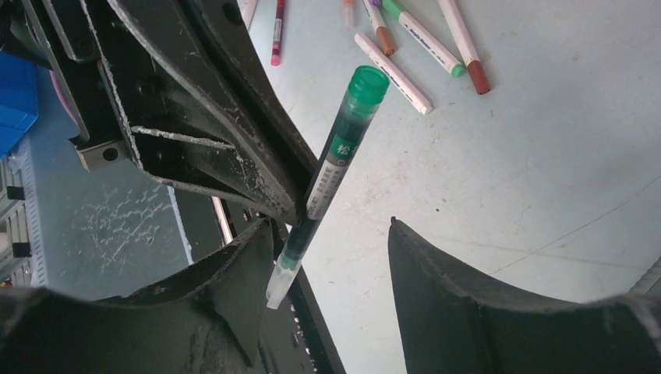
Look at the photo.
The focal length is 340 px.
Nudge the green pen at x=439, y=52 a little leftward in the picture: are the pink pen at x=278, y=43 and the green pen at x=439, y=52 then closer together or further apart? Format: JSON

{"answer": "closer together"}

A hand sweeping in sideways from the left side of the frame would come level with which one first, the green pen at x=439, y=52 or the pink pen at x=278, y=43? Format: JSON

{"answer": "the pink pen"}

